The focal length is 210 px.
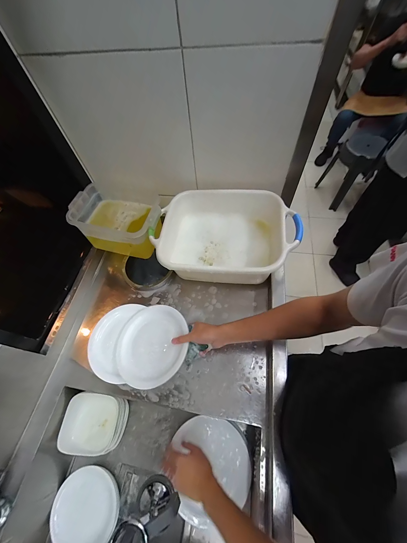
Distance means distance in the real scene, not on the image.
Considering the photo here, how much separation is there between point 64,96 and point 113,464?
1.095 meters

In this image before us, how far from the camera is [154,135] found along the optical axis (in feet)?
2.300

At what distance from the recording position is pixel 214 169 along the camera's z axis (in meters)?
0.709

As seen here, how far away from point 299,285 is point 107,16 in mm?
1679

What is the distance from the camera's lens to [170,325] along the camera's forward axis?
2.042 feet

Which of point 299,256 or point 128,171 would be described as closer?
point 128,171

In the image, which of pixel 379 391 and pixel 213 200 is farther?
pixel 213 200

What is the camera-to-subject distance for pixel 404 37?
5.337 ft

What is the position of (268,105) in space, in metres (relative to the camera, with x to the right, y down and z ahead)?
(0.138, -0.352, 0.457)

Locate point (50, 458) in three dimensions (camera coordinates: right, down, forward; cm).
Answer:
(-47.5, 58.1, 66.7)

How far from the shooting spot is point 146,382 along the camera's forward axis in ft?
1.853

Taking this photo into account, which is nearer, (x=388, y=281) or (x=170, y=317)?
(x=388, y=281)

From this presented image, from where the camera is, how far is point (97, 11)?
55.4 cm

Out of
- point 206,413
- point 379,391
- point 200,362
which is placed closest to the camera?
point 379,391

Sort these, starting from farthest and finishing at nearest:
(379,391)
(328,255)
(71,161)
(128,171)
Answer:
1. (328,255)
2. (128,171)
3. (71,161)
4. (379,391)

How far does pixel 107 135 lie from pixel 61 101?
130 millimetres

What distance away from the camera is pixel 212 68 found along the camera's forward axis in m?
0.447

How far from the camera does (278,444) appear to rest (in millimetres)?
462

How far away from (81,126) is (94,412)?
87.4 cm

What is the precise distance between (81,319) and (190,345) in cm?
40.4

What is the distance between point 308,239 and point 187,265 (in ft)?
5.175

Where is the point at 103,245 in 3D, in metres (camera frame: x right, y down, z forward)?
(-0.356, -0.093, 0.768)

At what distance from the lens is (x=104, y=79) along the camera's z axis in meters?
0.558
